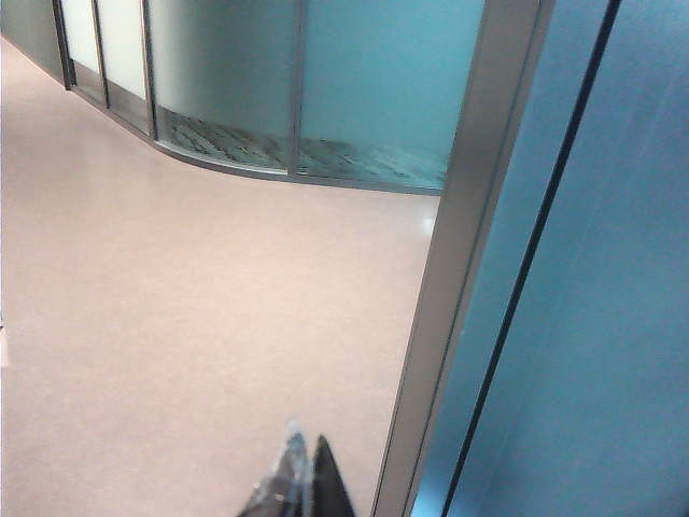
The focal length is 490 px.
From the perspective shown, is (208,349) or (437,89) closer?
(208,349)

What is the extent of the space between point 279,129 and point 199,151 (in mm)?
471

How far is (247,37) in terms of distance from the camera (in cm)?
228.1

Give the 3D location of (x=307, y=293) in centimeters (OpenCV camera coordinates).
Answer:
(-16.1, 11.8, 169.9)

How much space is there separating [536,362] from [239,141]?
2459 mm

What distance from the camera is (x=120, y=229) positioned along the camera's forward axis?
74.11 inches

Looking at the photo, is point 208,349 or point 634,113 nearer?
point 634,113

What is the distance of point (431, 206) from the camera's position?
2518mm

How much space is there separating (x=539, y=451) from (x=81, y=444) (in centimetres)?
106.8

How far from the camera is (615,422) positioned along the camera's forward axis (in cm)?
32.0

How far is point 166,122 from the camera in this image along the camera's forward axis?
2.602 m

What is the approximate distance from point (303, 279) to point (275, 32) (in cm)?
123.4

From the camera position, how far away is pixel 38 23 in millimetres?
3271

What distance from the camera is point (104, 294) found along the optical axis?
153.2cm

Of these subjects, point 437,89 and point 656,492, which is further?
point 437,89

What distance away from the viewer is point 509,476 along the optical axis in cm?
33.6

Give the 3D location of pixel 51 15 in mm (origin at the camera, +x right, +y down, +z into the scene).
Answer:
(-1924, -1554, 3103)

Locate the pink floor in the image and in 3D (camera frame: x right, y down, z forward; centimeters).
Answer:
[195,303], at (-50.4, 13.8, 155.9)
